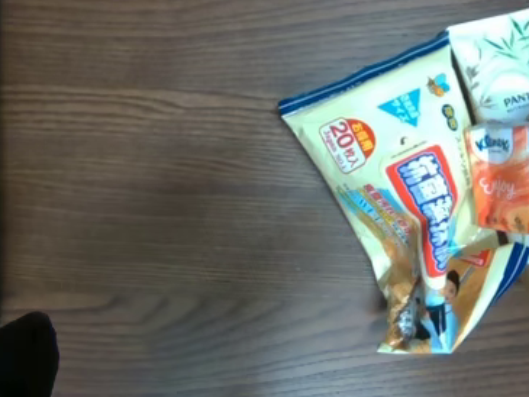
Relative to the jaws, the side-to-side position of the snack pouch at (377, 123) is 2.3 inches right.
The axial distance from the jaws to the orange packet at (506, 148) is 8.5 inches.
The axial distance from the jaws to the snack pouch at (377, 123) is 9.6 inches.
The lateral correction needed for the orange packet at (506, 148) is to the right.
